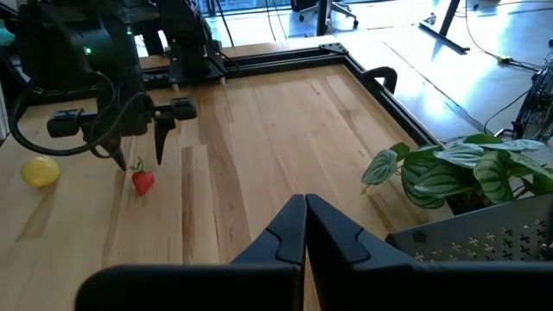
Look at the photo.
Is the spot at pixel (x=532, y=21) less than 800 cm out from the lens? yes
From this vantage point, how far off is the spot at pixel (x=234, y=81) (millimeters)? 659 mm
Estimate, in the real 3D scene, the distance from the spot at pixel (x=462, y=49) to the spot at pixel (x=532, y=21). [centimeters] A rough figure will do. 144 cm
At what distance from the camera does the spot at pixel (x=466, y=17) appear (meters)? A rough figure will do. 3.42 m
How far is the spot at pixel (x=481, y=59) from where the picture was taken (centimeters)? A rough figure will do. 270 cm
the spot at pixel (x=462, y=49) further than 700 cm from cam no
